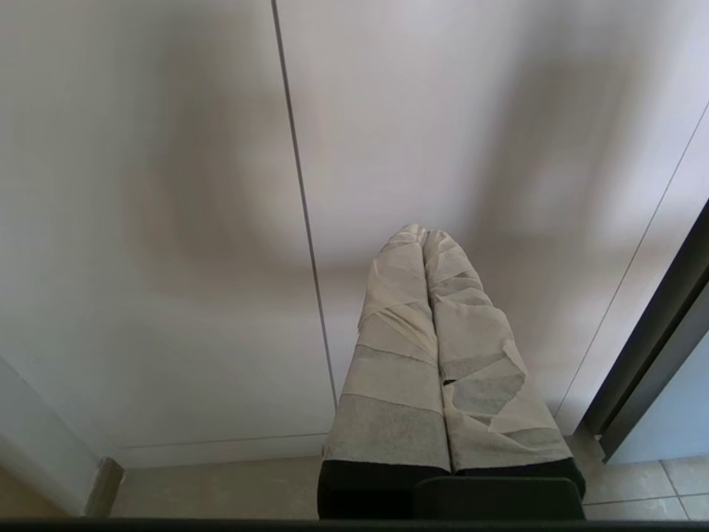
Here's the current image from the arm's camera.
How far is point (135, 241) from where the picture was taken? Give it in centimetres. Tell me briefly.
Answer:
From where the picture was taken, point (135, 241) is about 57 cm away.
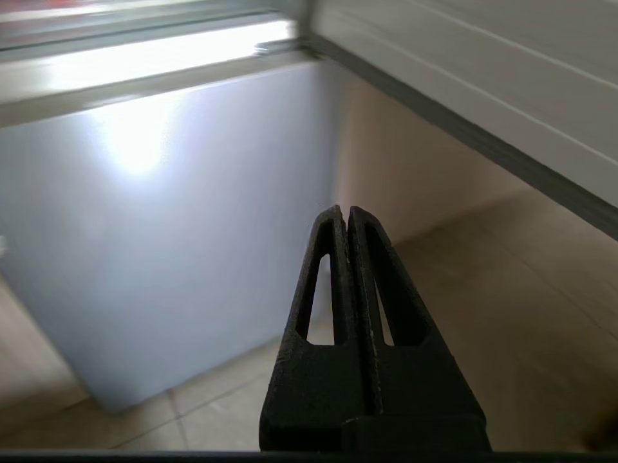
How far is point (9, 135) from where the picture was taken? Give it in centimetres. Tell me briefly.
Answer:
From where the picture was taken, point (9, 135) is about 51 cm away.
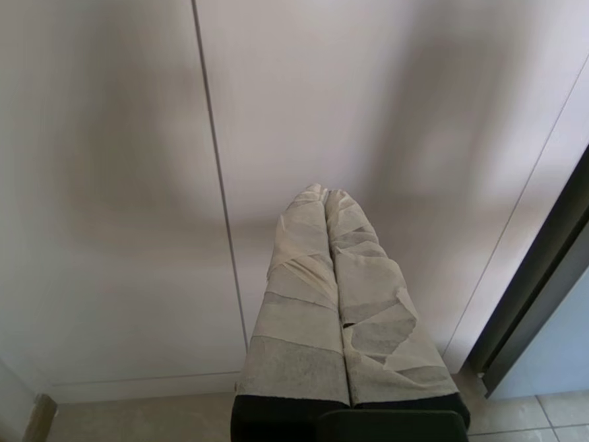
How far is point (108, 398) from where the picture was taken? Give it in centimetres. Tell me briefly.
Answer:
From where the picture was taken, point (108, 398) is about 94 cm away.
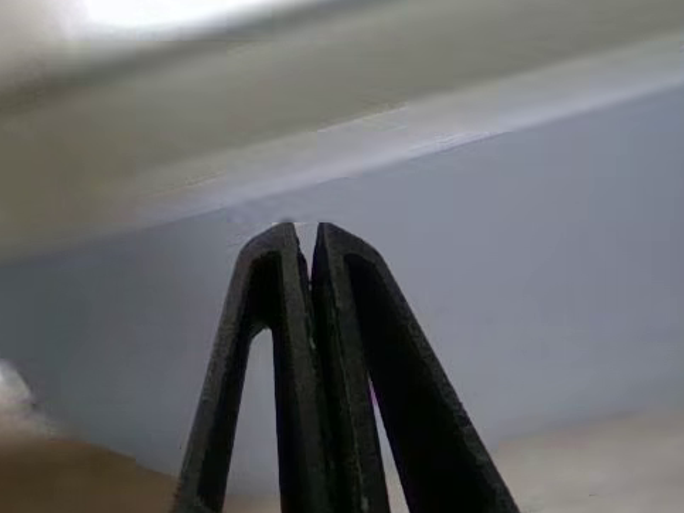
How far is point (622, 148) from where the picture was taken? Give it in centimetres. Tell me briefly.
Answer:
From where the picture was taken, point (622, 148) is about 38 cm away.
